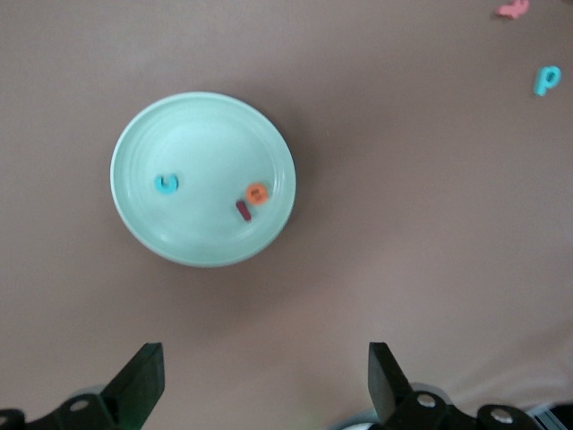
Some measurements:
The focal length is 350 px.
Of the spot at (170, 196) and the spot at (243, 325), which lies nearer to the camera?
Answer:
spot at (170, 196)
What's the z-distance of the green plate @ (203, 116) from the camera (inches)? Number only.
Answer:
14
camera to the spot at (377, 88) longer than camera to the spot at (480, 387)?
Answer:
No.
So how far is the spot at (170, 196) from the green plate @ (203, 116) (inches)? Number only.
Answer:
4
